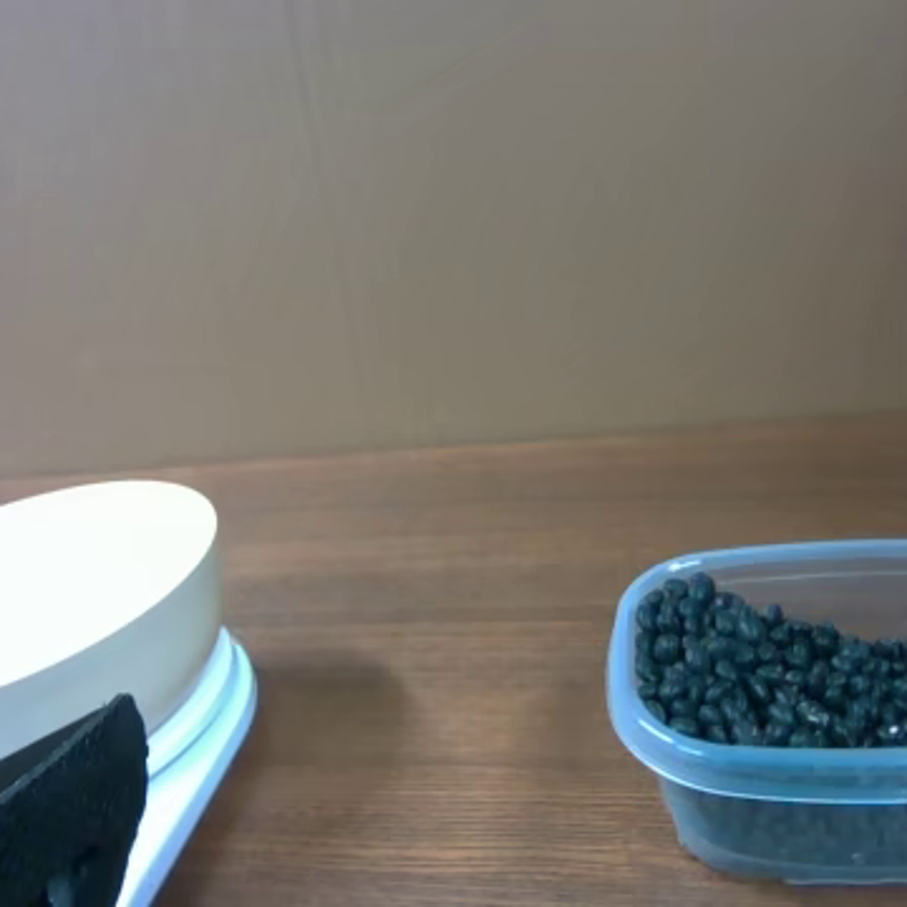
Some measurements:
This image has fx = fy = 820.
When the white scale at x=195, y=741 is dragged toward the photo's centre, which side of it leads, left or right?
right
Say the white bowl at x=39, y=608 is blown leftward. Does it drift toward the edge or the middle of the image?
the edge
Suppose the photo fades out column by column, beginning on the left. Is the white bowl at x=39, y=608 gone before the middle of the picture?
yes
